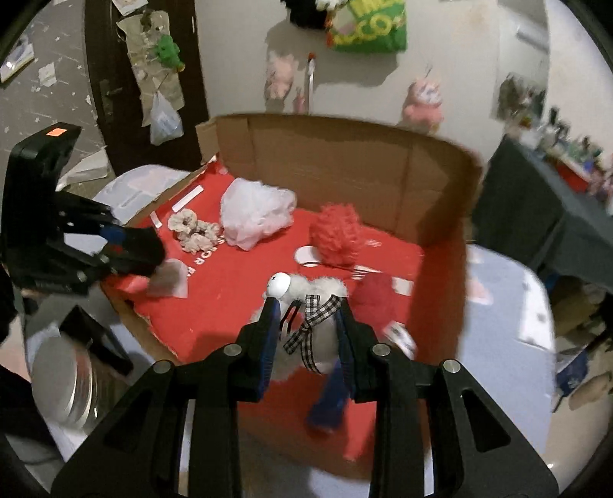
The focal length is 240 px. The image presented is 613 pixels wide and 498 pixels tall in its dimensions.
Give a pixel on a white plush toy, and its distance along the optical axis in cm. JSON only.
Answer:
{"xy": [322, 305], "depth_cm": 11.6}

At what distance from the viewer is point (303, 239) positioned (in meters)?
0.292

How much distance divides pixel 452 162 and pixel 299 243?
0.198m

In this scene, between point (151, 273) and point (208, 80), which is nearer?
point (151, 273)

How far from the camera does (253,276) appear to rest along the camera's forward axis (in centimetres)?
25.3

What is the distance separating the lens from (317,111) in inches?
44.98

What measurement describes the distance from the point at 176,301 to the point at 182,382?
0.634 feet

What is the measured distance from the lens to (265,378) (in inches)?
2.83

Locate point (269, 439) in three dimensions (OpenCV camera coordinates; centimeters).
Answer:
(-2.2, 12.4, 11.2)

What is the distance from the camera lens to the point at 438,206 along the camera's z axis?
9.05 inches

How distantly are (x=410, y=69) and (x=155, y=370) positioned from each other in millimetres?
1227

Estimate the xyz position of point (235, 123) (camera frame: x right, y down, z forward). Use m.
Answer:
(-0.098, -0.170, 0.293)

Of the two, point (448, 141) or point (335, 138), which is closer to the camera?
point (448, 141)

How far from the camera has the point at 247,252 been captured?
281mm

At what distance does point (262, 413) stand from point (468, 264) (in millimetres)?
198

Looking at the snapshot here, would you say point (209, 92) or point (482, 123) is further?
point (209, 92)

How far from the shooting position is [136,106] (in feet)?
2.971

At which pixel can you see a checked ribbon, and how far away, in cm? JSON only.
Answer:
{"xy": [312, 321], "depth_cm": 11.3}

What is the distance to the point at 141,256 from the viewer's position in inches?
6.27
